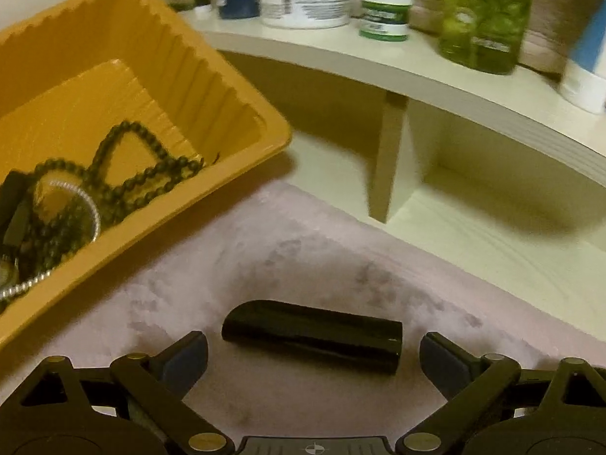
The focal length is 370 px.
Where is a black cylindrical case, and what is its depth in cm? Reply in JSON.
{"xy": [313, 341], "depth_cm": 15.1}
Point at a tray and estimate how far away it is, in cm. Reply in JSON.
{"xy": [85, 37], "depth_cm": 21.8}
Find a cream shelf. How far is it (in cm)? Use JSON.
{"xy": [487, 96], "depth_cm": 13.9}
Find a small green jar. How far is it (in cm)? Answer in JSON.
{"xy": [386, 12], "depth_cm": 17.6}
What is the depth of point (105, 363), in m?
0.15
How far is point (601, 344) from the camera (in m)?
0.15
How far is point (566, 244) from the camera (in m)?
0.22
